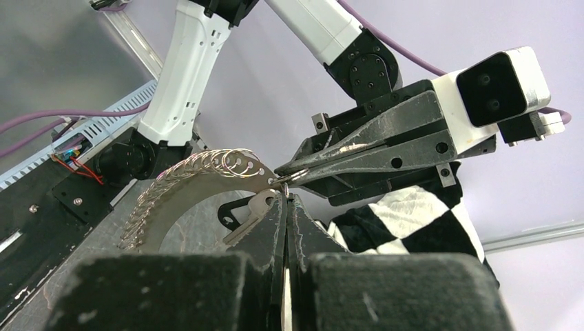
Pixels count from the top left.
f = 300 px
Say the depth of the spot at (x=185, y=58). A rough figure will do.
The camera is 39 cm from the spot at (x=185, y=58).
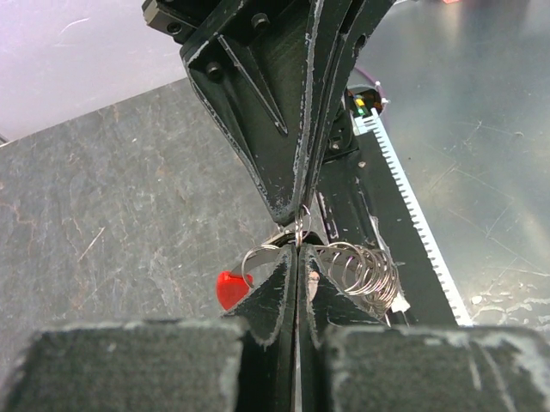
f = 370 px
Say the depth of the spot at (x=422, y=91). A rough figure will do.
The camera is 60 cm from the spot at (x=422, y=91).
